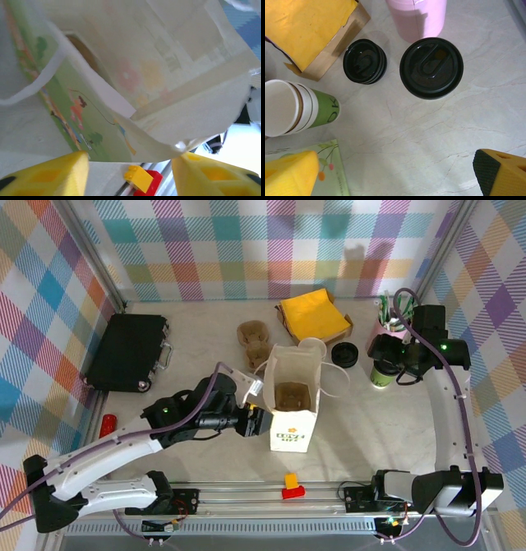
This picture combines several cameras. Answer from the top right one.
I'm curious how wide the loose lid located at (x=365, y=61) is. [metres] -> 0.094
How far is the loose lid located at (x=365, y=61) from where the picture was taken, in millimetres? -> 340
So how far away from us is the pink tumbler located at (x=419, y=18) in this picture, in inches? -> 9.9
